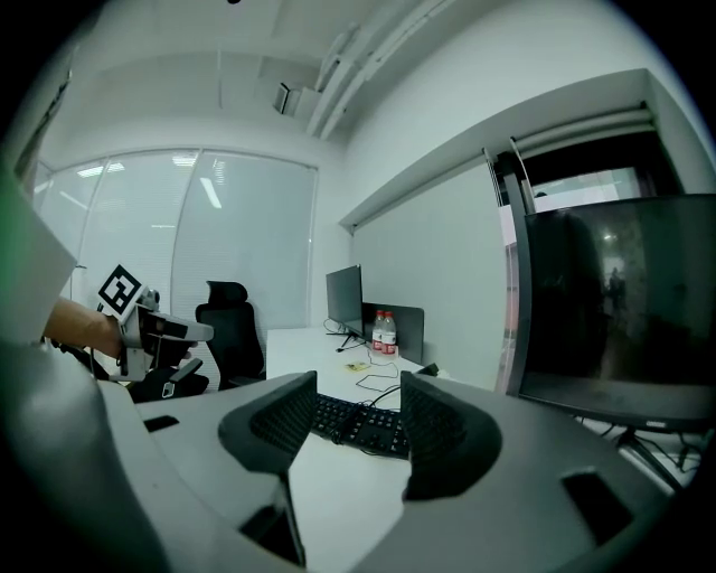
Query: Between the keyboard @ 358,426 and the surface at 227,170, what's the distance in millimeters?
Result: 1872mm
